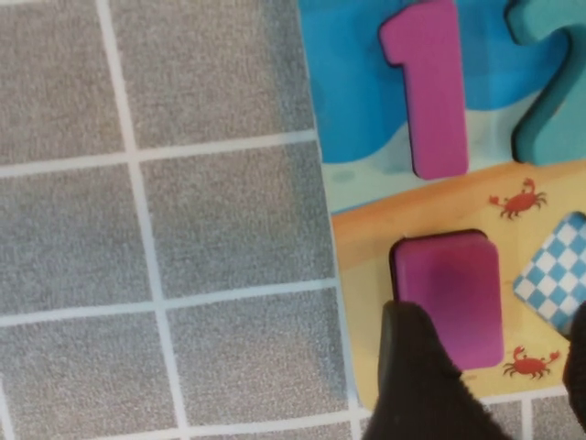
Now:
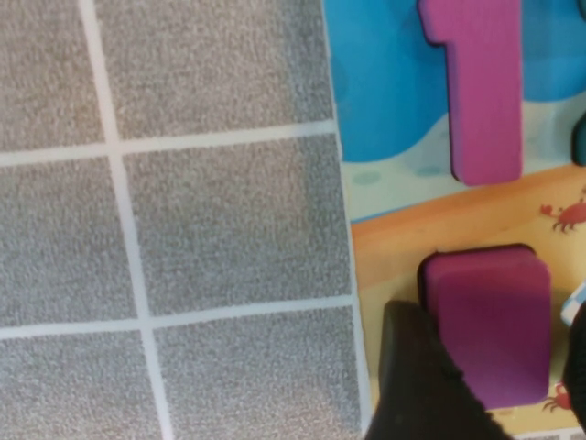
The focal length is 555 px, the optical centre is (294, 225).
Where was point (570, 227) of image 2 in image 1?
[515, 214]
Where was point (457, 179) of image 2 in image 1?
[417, 175]
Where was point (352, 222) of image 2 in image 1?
[332, 213]
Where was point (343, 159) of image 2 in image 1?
[323, 161]
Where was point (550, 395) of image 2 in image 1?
[508, 361]
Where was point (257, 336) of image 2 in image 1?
[255, 316]
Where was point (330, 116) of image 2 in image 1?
[312, 126]
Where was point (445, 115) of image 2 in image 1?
[405, 122]
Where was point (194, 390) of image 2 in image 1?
[201, 363]
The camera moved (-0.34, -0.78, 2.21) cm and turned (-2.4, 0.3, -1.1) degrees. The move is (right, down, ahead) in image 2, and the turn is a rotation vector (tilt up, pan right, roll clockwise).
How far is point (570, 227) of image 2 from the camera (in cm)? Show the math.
Match in image 1: (515, 214)
Lens distortion: small
Corrected for the turn = (515, 214) rotated by (2.4, -0.3, 1.1) degrees = (512, 195)
Disparity in x = 512 - 570 = -58 px
Pixels from centre = 512 - 294 = 218 px
Depth = (focal length × move right - pixels from centre × move ahead) / disparity = (555 × (-0.34) - 218 × 2.21) / (-58) = (-188.7 - 481.78) / (-58) = -670.48 / (-58) = 11.6 cm
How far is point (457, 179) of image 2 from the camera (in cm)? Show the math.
Match in image 1: (417, 175)
Lens distortion: small
Corrected for the turn = (417, 175) rotated by (2.4, -0.3, 1.1) degrees = (416, 154)
Disparity in x = 416 - 457 = -41 px
Pixels from centre = 416 - 294 = 122 px
Depth = (focal length × move right - pixels from centre × move ahead) / disparity = (555 × (-0.34) - 122 × 2.21) / (-41) = (-188.7 - 269.62) / (-41) = -458.32 / (-41) = 11.2 cm
